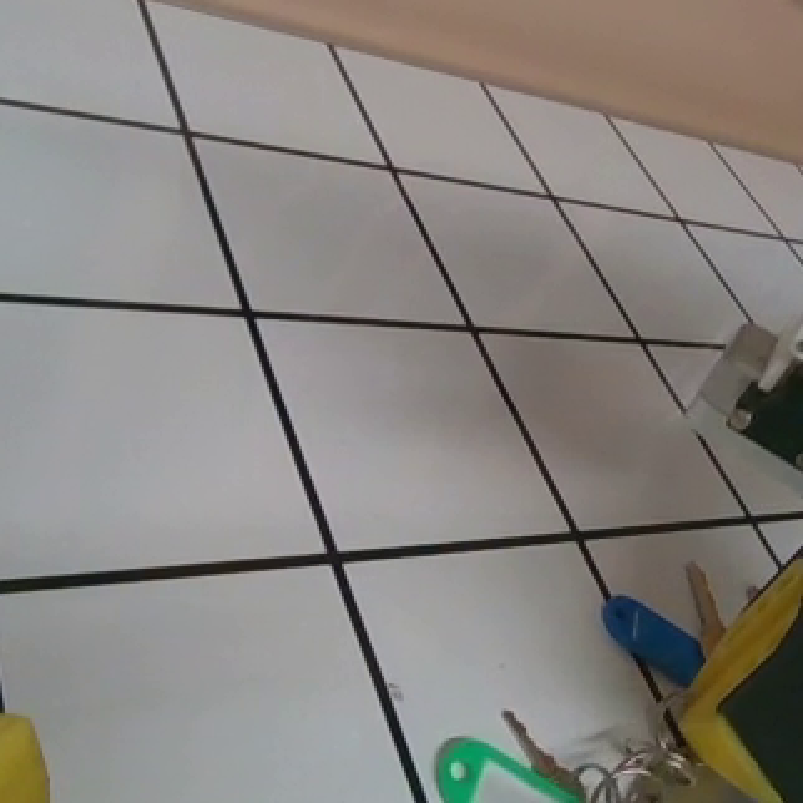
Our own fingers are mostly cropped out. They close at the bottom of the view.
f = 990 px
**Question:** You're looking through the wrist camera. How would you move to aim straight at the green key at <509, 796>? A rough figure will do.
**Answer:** 1 in to the right, 6 in down

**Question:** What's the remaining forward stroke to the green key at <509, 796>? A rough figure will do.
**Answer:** Roughly 5 in

